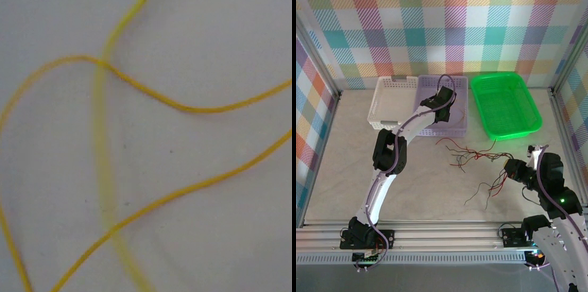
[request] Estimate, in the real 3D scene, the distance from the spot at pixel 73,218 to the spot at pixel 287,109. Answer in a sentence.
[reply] It's about 92 mm.
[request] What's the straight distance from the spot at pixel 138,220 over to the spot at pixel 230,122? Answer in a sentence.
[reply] It's about 51 mm.
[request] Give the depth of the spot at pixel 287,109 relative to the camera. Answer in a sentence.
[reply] Its depth is about 152 mm.
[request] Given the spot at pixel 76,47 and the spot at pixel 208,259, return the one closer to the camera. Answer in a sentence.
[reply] It's the spot at pixel 208,259.
